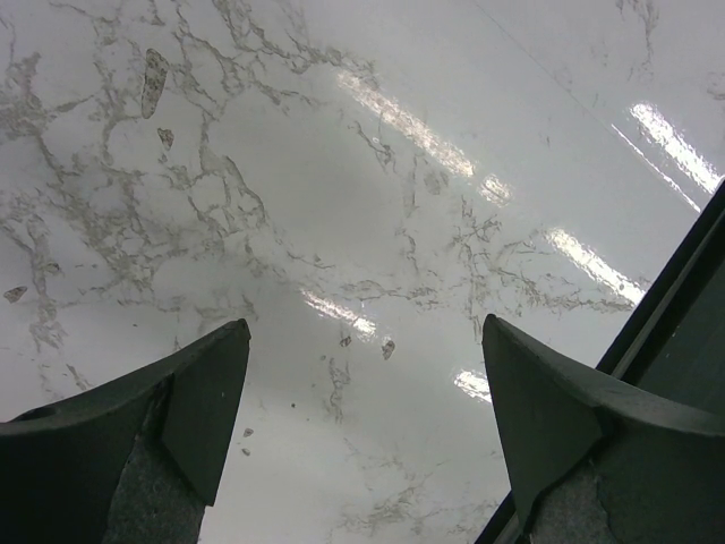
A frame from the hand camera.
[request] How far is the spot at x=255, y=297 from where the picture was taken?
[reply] 21.5 cm.
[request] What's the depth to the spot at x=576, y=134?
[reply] 24.0 cm.
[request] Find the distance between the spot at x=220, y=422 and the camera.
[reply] 12.0 cm.
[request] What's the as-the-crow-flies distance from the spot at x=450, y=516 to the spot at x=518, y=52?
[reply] 28.0 cm.
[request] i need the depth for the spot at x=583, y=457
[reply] 7.9 cm.
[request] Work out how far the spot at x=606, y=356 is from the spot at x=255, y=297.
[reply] 23.0 cm.
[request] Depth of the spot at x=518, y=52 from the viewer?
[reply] 21.9 cm.
